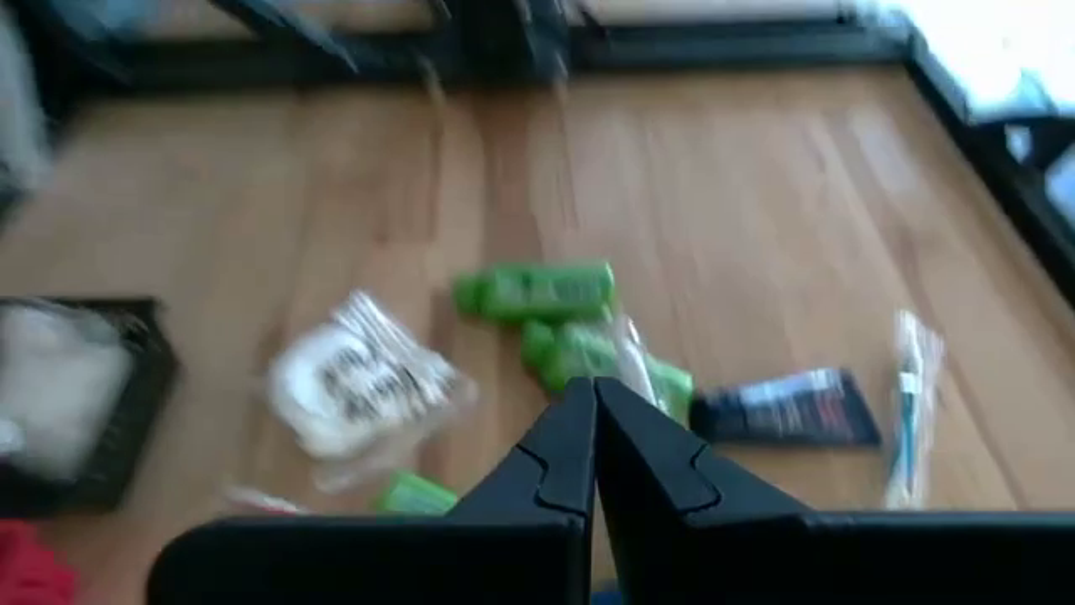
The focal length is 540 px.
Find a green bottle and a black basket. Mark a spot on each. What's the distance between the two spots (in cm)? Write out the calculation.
Green bottle: pixel (516, 293), depth: about 32.0 cm
Black basket: pixel (36, 496), depth: about 23.7 cm
Gap in the image plane: about 22.6 cm
Depth gap = 32.0 - 23.7 = 8.3 cm
Total distance = sqrt(gap in the image plane^2 + depth gap^2) = sqrt(22.6^2 + 8.3^2) = 24.1 cm
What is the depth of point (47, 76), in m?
0.437
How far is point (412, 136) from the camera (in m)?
0.442
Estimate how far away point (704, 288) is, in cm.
35.1
